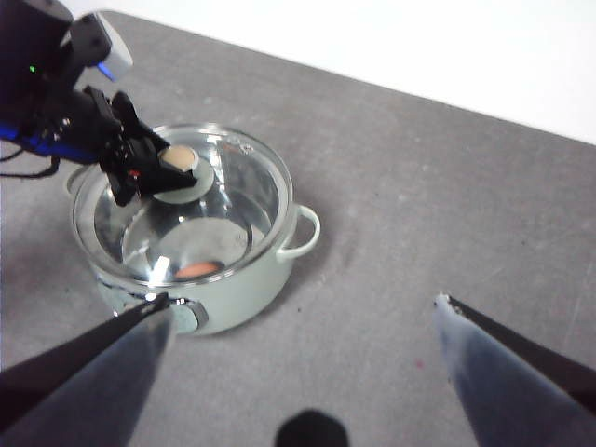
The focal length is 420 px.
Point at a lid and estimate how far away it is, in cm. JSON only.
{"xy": [155, 241], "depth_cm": 55.9}
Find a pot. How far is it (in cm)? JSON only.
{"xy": [216, 250], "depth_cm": 55.4}
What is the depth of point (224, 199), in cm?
58.1
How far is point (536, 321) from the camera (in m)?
0.54
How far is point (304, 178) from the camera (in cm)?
68.3
